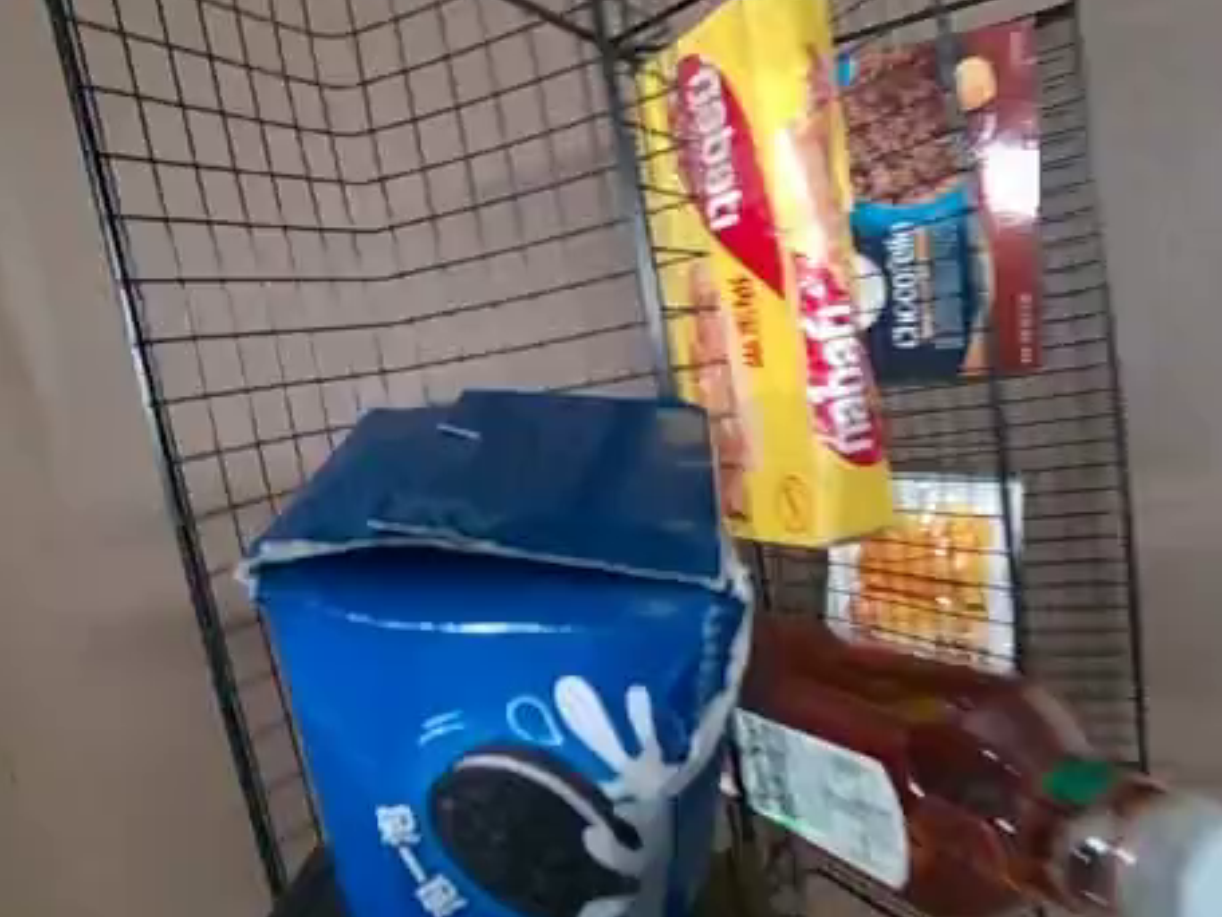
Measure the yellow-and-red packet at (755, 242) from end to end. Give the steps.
True size ≈ 19.5 cm
Opposite edges: (725, 4), (794, 542)
Apparent size = √((794 − 725)² + (542 − 4)²) = 542 px
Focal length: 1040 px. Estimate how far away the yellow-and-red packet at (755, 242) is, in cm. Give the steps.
Distance from the camera = focal length × true size / apparent size = 1040 × 19.5 / 542 = 37.4 cm
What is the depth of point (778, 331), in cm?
38.1
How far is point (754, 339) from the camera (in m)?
0.394
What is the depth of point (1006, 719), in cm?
32.0
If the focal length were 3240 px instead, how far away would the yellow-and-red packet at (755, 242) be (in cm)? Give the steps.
Distance from the camera = focal length × true size / apparent size = 3240 × 19.5 / 542 = 116.6 cm
